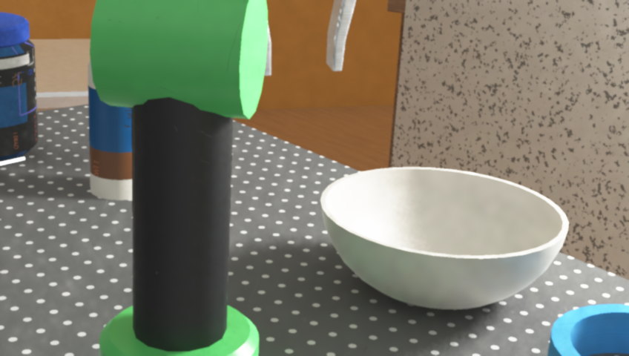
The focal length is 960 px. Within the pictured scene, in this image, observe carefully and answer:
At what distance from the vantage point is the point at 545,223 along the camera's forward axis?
0.573m

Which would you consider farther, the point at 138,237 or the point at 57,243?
the point at 57,243

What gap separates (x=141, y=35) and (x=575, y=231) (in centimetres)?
76.9

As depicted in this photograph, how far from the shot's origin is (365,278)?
20.86 inches

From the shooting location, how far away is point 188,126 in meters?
0.380

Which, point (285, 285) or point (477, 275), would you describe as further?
point (285, 285)

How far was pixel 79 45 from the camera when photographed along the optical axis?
1853 mm

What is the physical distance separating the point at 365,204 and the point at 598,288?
15.1cm

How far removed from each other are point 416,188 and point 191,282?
250 millimetres

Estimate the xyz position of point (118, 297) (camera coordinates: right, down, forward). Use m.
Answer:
(-0.109, 0.067, 0.533)

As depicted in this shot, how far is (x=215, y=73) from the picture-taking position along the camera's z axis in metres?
0.364

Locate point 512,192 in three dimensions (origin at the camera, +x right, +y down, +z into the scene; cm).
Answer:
(12.4, 0.9, 60.1)

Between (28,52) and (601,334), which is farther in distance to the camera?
(28,52)

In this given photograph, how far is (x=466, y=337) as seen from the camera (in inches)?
20.23

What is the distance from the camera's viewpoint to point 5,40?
70.7cm

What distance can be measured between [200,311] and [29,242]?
22.6 cm

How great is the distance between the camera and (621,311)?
499 millimetres
